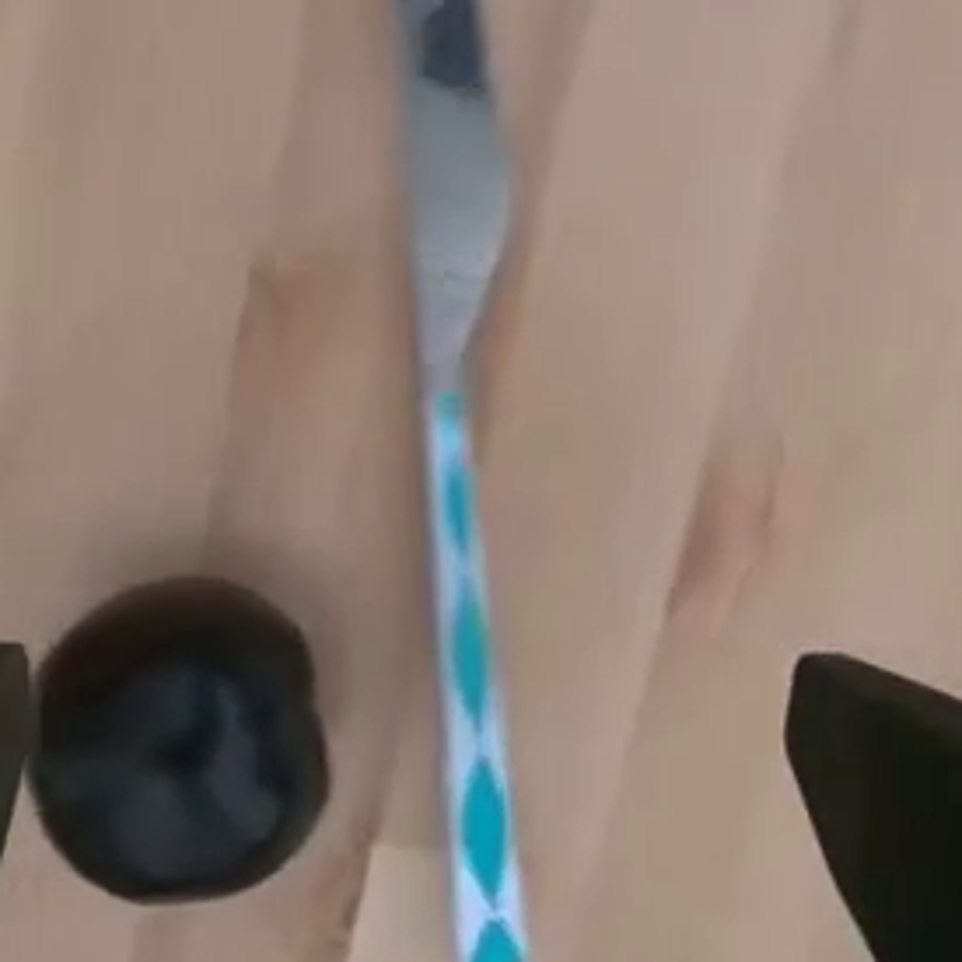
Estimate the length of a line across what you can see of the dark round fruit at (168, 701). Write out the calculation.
Real size ≈ 5.6 cm
Edges: (151, 581), (197, 900)
Apparent size = √((197 − 151)² + (900 − 581)²) = 322 px
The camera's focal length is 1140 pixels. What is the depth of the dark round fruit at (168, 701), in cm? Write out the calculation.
Distance from the camera = focal length × real size ÷ apparent size = 1140 × 5.6 ÷ 322 = 19.8 cm
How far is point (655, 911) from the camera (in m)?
0.235
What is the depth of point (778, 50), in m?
0.204
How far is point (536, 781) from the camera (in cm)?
23.1
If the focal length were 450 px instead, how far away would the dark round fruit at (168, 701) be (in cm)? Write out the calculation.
Distance from the camera = focal length × real size ÷ apparent size = 450 × 5.6 ÷ 322 = 7.8 cm
